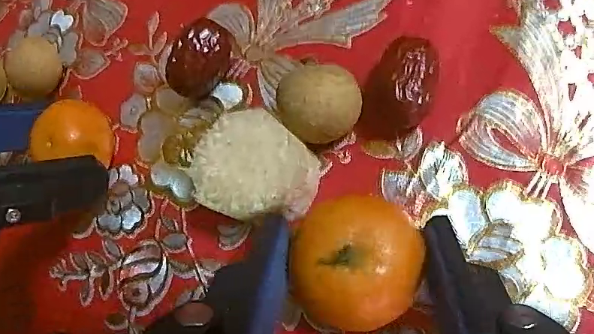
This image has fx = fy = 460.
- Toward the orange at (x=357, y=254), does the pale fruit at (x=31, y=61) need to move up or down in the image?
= down
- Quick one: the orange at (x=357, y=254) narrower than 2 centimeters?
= Nope.
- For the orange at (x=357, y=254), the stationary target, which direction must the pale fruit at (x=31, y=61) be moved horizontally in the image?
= right
